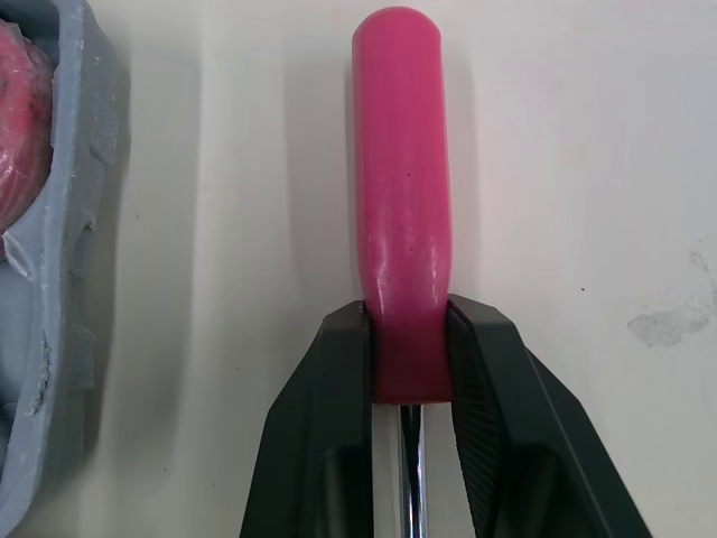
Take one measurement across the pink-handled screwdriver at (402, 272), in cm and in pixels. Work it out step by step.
Physical span ~ 1.8 cm
Edges: (361, 274), (449, 271)
Span in pixels = sqrt((449 - 361)**2 + (274 - 271)**2) = 88 px
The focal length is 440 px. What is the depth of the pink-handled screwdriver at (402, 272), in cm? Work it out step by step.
Depth = focal length * physical span / span in pixels = 440 * 1.8 / 88 = 9.0 cm
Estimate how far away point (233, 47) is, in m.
0.118
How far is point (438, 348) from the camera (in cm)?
8.8
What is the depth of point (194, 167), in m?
0.112
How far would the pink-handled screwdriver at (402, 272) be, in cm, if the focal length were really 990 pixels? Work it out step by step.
Depth = focal length * physical span / span in pixels = 990 * 1.8 / 88 = 20.2 cm
